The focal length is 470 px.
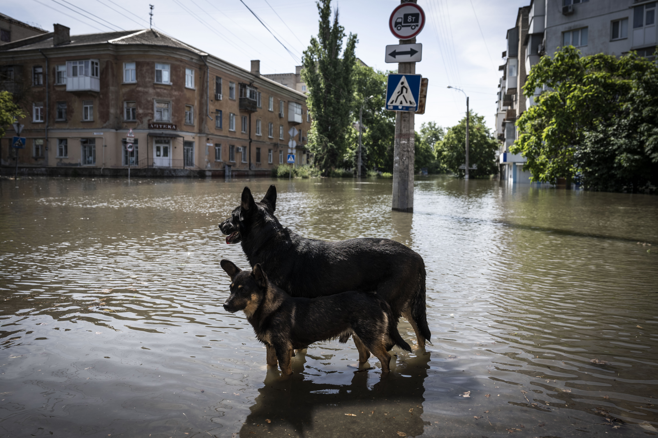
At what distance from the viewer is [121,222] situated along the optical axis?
1065cm

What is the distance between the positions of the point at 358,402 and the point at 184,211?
11.3 m

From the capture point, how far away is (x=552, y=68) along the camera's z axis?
3058 cm

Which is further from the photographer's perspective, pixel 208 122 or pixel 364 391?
pixel 208 122

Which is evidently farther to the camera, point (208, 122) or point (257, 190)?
point (208, 122)

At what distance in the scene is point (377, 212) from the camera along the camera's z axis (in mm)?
13891

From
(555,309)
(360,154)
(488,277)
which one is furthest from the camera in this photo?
(360,154)

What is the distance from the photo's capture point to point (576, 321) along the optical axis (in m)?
4.51

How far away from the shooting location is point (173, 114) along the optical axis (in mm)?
45531

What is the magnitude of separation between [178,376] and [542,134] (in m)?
32.2

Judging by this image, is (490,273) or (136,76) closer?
(490,273)

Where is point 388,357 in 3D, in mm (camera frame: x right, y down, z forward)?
(427, 992, 3385)

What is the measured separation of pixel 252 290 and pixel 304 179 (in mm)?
44210

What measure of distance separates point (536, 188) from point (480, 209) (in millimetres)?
19691

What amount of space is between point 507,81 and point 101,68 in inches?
1711

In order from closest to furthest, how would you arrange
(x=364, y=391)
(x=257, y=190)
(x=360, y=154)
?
(x=364, y=391) < (x=257, y=190) < (x=360, y=154)

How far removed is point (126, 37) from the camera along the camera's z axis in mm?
46344

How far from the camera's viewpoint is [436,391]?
312cm

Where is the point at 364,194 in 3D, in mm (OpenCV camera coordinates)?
(1731, -1201, 22984)

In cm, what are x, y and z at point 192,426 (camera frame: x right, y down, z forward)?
(-76, 116, 262)

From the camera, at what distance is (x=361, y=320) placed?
3309mm

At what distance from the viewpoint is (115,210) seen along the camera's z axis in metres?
12.9

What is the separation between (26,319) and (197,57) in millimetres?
47397
